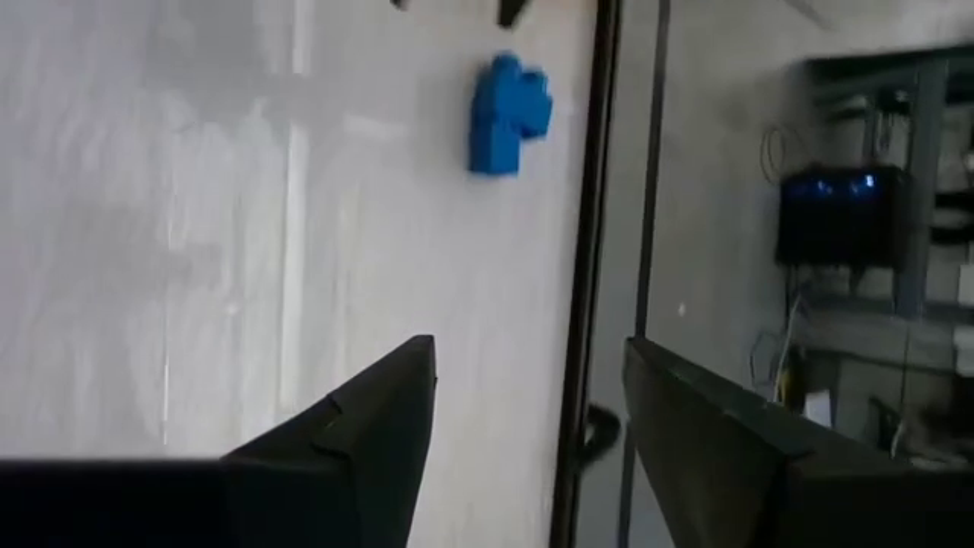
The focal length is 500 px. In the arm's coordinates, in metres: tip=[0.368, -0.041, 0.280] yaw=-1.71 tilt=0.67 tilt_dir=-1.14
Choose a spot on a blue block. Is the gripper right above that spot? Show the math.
Blue block: pixel (495, 139)
Going straight down, the gripper lands at: (273, 294)
Offset right in the picture ≈ 0.171 m
Offset up in the picture ≈ 0.127 m
Picture right, in the arm's axes = (cos(yaw), sin(yaw)) = (cos(-1.71), sin(-1.71)) = (-0.139, -0.990)
Picture up, in the arm's axes = (-sin(yaw), cos(yaw)) = (0.990, -0.139)
Move = offset right × picture right + offset up × picture up = 0.171 × (-0.139, -0.990) + 0.127 × (0.990, -0.139) = (0.102, -0.187) m
Target = tip + move = (0.368, -0.041) + (0.102, -0.187) = (0.470, -0.228) m
Distance to move = √(0.102² + (-0.187)²) = 0.213 m
Lined up (within 0.02 m)? 0.213 ≥ 0.02, so no
